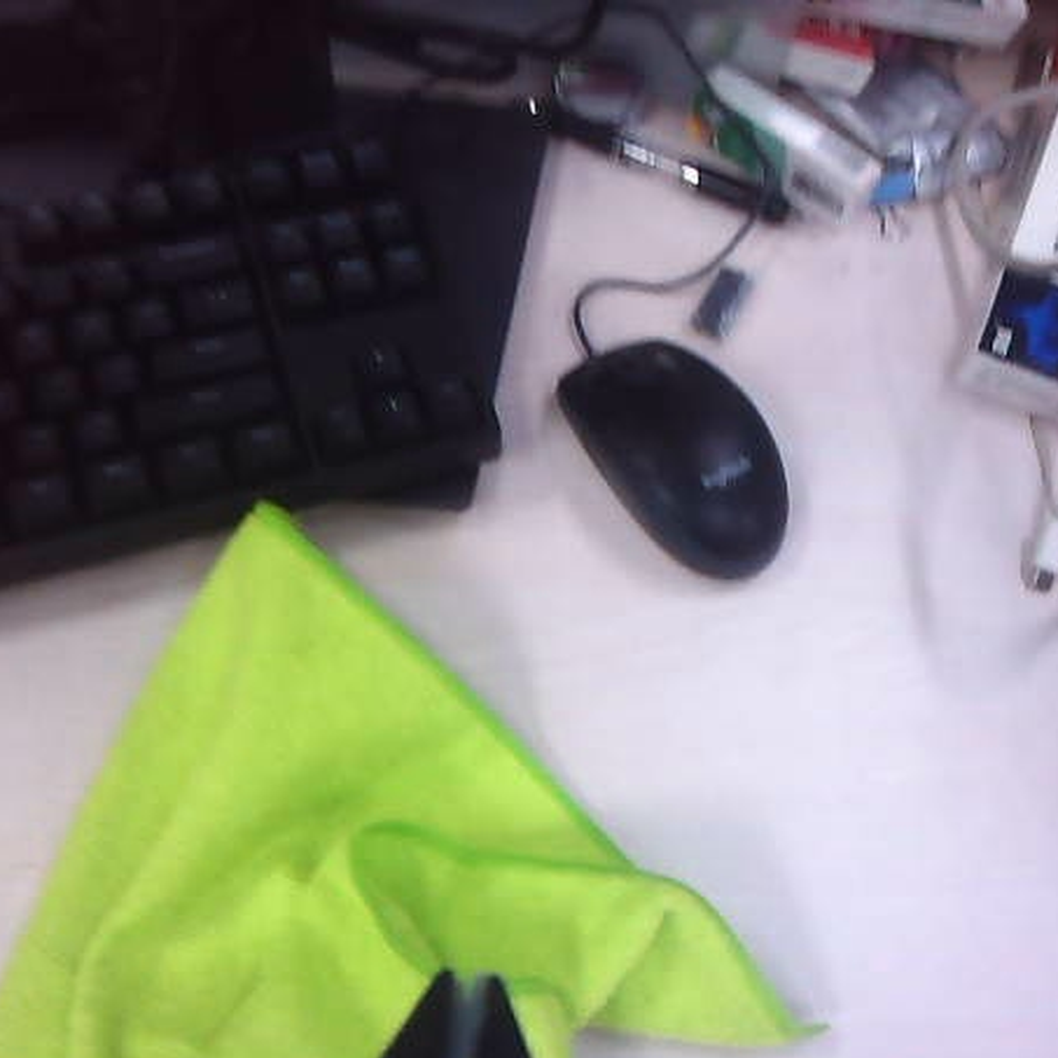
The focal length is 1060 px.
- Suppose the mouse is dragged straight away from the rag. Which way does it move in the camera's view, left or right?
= right
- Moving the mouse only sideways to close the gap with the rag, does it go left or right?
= left
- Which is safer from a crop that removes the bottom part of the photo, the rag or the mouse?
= the mouse
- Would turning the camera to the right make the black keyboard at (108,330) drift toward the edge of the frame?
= yes
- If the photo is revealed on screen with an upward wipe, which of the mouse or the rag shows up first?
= the rag
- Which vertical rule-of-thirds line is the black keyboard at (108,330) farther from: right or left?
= right
